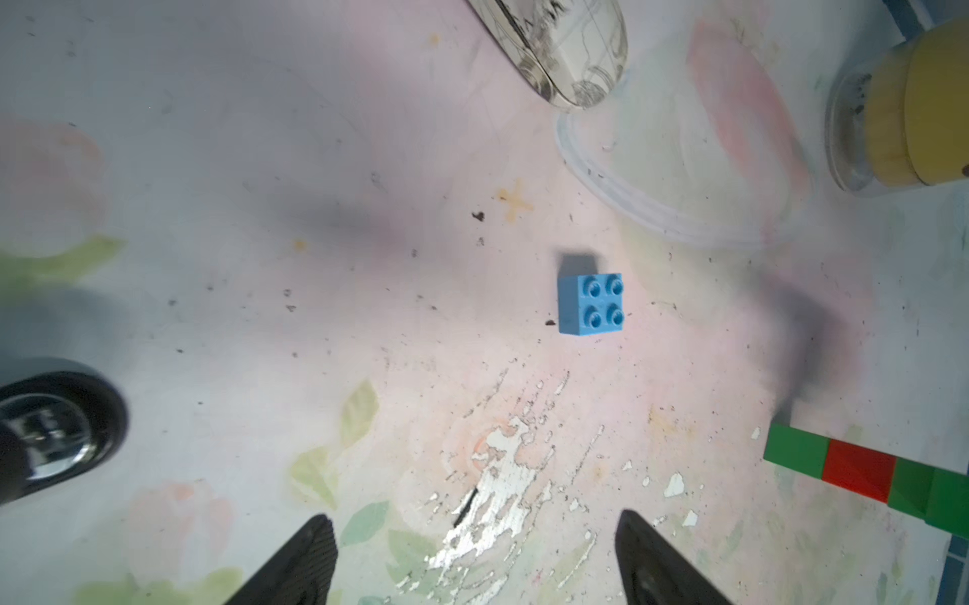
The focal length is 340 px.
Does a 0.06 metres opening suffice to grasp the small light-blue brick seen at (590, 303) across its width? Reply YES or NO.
YES
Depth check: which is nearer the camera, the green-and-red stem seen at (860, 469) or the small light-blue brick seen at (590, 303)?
the small light-blue brick
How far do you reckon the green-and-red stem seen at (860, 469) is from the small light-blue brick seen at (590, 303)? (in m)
around 0.241 metres
